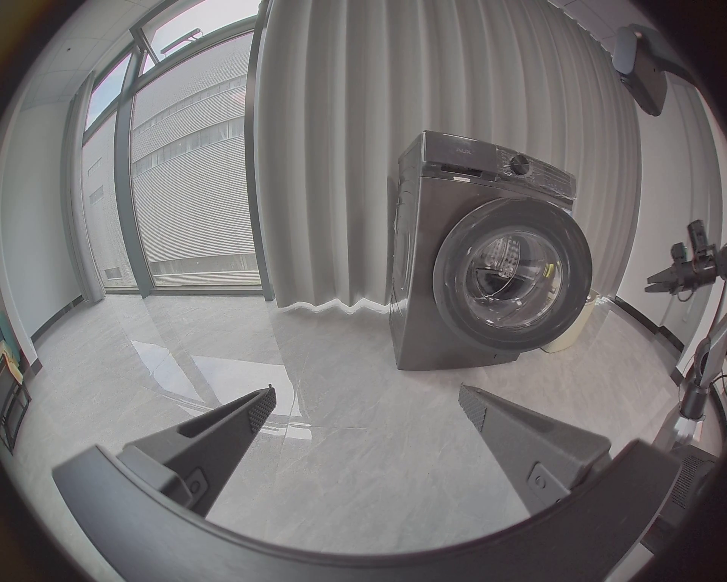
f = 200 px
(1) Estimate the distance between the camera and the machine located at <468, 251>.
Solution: 52.5 centimeters
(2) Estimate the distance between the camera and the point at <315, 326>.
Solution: 104.4 centimeters
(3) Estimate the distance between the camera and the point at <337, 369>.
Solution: 77.8 centimeters
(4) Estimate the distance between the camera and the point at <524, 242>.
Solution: 52.1 centimeters
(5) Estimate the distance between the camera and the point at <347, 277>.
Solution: 110.7 centimeters
